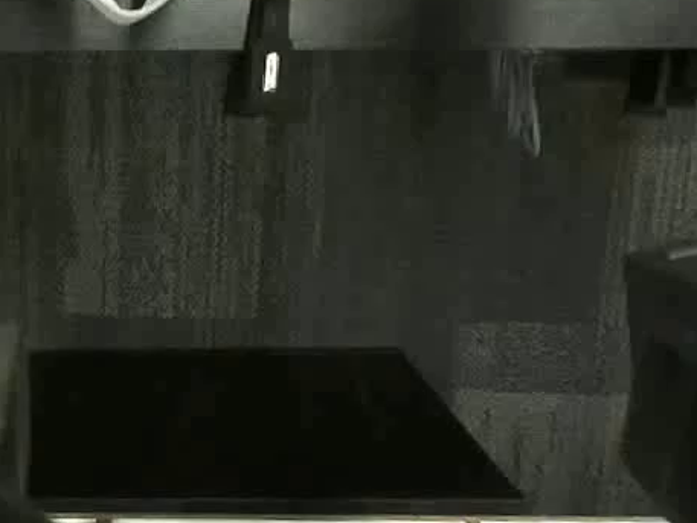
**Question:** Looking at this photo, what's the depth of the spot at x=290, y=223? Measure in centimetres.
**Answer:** Around 137.8 centimetres

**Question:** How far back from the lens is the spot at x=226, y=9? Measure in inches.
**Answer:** Around 21.3 inches

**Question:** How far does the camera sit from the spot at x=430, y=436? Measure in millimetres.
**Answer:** Around 1110 millimetres

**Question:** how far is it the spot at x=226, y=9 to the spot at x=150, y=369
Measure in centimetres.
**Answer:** Around 80.4 centimetres

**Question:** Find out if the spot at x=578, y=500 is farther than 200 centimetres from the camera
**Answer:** No

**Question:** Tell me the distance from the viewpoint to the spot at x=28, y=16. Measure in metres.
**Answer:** Around 0.533 metres

